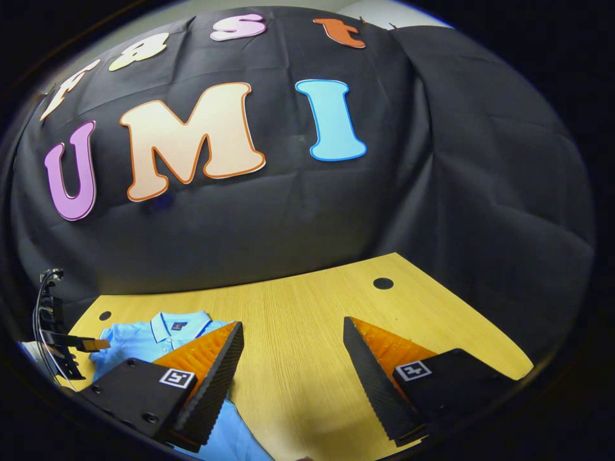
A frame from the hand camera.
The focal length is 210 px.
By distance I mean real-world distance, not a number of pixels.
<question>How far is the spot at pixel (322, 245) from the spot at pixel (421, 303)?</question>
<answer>32.2 cm</answer>
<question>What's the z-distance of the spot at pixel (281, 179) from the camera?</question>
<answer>48.9 cm</answer>
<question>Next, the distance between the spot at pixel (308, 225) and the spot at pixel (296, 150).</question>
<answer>22.3 cm</answer>
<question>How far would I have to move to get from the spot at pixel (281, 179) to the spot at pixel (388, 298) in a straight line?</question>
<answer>41.1 cm</answer>
